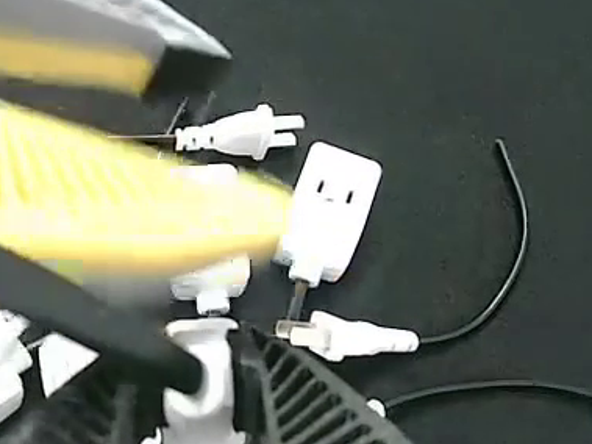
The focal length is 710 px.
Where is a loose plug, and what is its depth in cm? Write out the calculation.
Position in the image: (241, 132)
Opposite edges: (195, 151), (303, 119)
Apparent size = sqrt((303 - 195)^2 + (151 - 119)^2) = 113 px
Physical size: about 4.7 cm
Depth = focal length * physical size / apparent size = 710 * 4.7 / 113 = 29.5 cm
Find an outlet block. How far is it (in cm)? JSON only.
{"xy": [330, 204], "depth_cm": 26.9}
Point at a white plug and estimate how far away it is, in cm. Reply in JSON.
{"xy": [216, 404], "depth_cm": 12.3}
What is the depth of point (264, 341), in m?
0.129
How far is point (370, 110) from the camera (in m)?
0.320
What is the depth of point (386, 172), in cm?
30.4
